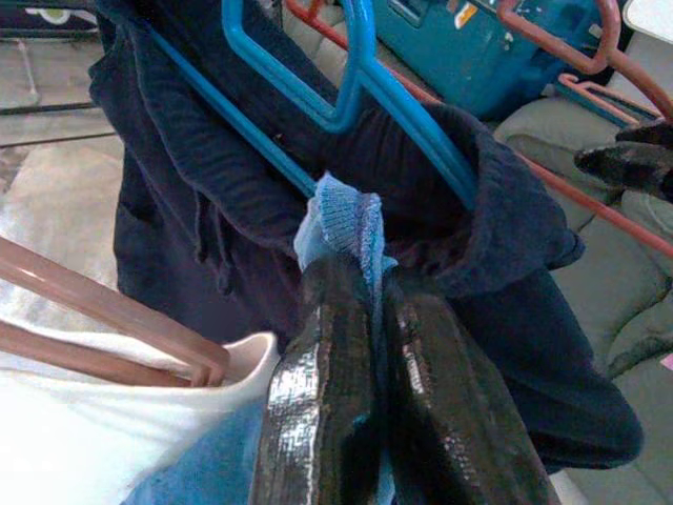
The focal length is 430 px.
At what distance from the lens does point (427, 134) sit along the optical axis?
0.440 ft

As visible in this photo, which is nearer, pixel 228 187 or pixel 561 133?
pixel 228 187

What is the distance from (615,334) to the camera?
704 mm

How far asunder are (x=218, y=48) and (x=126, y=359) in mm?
140

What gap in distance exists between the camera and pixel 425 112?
135mm

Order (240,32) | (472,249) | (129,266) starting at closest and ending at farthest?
1. (472,249)
2. (240,32)
3. (129,266)

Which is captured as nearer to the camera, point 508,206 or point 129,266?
point 508,206

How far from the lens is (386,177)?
0.160 m

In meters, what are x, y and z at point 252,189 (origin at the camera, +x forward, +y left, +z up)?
(0.182, 0.037, 0.026)

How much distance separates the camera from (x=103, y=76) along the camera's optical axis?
0.770 ft

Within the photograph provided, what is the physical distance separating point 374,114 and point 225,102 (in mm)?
74

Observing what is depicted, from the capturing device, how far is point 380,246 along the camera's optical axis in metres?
0.092

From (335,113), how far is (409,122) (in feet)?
0.116

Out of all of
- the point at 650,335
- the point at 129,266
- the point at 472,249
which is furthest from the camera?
the point at 650,335

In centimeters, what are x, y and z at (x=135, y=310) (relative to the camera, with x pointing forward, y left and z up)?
(17.0, 8.2, -2.4)

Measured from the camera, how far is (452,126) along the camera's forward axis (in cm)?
13.6

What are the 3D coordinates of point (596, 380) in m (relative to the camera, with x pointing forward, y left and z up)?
(0.152, -0.092, -0.046)

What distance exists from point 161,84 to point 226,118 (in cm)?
3.5

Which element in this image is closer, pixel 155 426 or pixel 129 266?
pixel 155 426

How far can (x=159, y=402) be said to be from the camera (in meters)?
0.176

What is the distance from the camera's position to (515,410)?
6.2 cm

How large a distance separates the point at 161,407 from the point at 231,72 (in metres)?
0.147

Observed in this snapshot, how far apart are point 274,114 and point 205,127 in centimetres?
3.4
